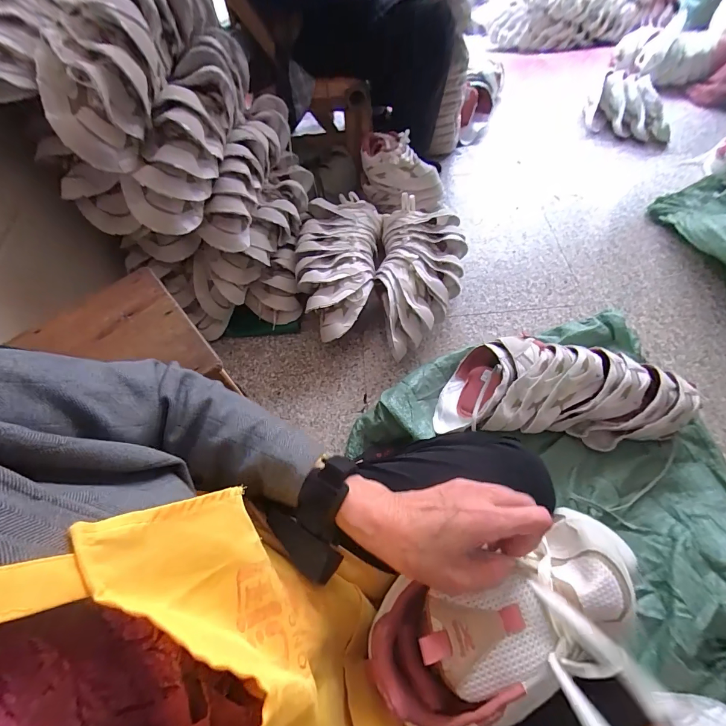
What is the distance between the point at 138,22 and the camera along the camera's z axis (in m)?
0.429

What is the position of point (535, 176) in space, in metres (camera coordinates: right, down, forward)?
(0.507, -0.549, 1.073)

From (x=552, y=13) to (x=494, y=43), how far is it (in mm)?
193

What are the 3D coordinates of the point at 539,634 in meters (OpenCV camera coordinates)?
(0.130, 0.199, 0.268)

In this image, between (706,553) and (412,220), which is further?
(412,220)

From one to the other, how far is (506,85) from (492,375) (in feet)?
3.376

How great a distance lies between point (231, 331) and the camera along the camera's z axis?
33.56 inches

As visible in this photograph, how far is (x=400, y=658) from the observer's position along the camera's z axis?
0.929 feet

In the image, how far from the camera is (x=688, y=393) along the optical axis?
2.058ft

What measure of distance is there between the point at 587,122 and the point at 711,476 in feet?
3.241

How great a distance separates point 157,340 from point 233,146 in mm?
392

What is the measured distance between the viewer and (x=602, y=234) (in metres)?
0.936

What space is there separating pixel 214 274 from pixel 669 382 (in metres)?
0.868

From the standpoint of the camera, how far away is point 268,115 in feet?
2.202

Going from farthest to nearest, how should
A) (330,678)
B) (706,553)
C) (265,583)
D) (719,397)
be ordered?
(719,397) → (706,553) → (330,678) → (265,583)

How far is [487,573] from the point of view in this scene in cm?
27.1

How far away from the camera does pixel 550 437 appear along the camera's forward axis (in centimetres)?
70.7

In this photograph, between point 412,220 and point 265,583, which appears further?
point 412,220

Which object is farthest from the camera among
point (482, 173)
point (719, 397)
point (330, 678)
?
point (482, 173)

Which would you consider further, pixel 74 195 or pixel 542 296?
pixel 542 296

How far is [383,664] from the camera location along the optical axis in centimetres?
27.6

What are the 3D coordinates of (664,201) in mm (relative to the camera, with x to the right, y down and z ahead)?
(783, -418, 946)

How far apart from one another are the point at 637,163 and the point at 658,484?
945 mm
